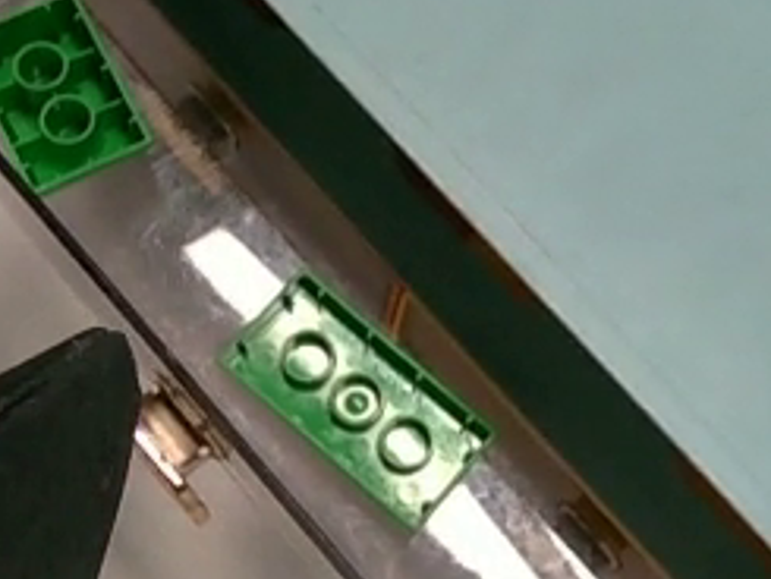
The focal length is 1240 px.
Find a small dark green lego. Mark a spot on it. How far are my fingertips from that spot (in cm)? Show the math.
Where the fingertips would meet: at (461, 363), depth ≈ 14.9 cm
Small dark green lego: at (67, 121), depth ≈ 30.7 cm
Forward = object depth - fingertip depth = 30.7 - 14.9 = 15.8 cm
Right of the fingertips ≈ -10.5 cm
Down from the fingertips ≈ -4.3 cm
Total distance = sqrt(forward^2 + right^2 + down^2) = sqrt(15.8^2 + (-10.5)^2 + (-4.3)^2) = 19.5 cm
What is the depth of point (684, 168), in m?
0.266
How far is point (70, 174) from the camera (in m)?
0.294
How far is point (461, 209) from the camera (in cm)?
25.4
